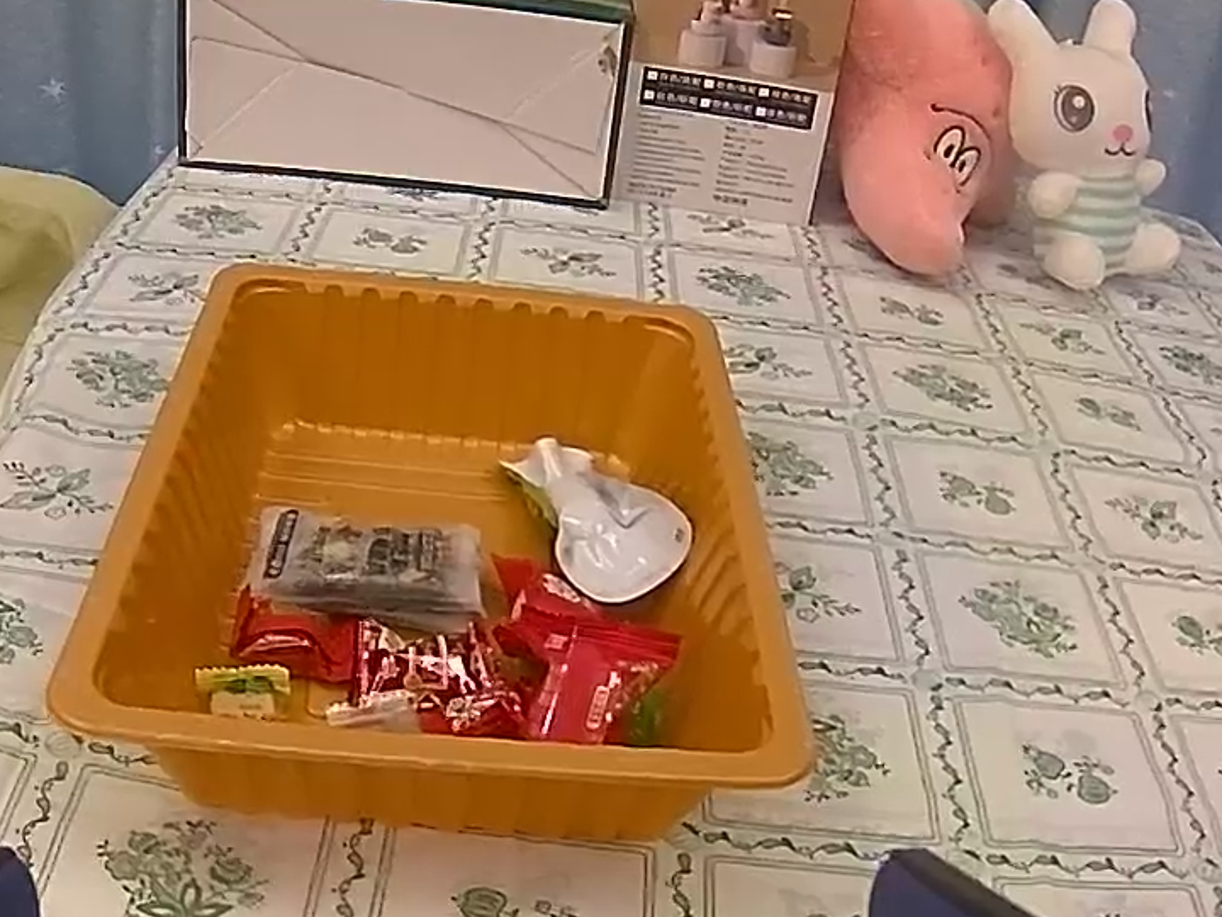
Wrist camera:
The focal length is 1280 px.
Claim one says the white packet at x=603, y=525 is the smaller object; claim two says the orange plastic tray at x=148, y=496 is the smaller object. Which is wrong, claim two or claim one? claim two
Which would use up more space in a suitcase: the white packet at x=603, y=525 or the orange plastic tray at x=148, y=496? the orange plastic tray
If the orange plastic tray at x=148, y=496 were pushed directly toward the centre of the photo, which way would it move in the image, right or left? right
